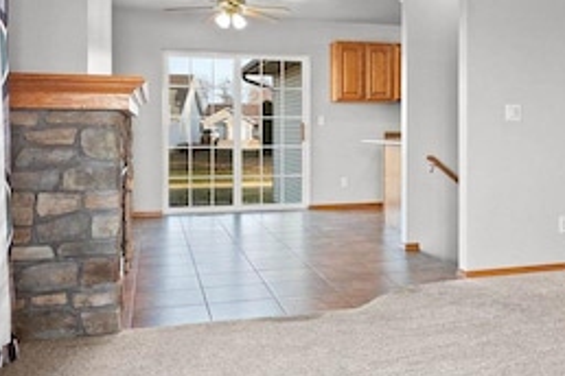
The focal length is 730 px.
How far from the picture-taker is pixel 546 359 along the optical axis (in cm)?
316

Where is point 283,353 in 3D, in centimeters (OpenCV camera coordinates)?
(2, 76, 350)

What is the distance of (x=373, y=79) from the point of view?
9256 mm

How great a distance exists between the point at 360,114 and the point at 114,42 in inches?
122

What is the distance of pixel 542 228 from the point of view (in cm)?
508

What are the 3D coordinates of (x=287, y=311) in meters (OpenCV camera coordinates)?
(0.05, 0.70, 4.30)

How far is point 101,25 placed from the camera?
5.00 m

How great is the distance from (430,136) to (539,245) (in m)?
1.45

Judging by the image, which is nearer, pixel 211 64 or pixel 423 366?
pixel 423 366

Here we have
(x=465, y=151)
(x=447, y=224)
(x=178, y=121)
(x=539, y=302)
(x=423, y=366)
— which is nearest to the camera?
(x=423, y=366)

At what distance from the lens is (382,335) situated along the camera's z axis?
12.1 ft

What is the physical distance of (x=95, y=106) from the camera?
3595 millimetres

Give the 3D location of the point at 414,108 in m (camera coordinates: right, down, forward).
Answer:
(1.12, -0.67, 6.05)

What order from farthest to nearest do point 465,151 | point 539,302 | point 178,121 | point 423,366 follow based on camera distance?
point 178,121
point 465,151
point 539,302
point 423,366

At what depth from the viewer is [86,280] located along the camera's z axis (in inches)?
149

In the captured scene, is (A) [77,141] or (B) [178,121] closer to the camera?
(A) [77,141]

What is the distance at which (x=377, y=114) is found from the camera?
31.5 feet

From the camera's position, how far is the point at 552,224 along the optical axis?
5101 mm

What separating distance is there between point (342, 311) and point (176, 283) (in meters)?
1.41

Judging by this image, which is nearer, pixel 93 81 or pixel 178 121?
pixel 93 81

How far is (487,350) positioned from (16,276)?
2.22 meters

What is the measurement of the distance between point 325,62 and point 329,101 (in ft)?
1.66

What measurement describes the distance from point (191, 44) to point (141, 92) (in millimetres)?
5158
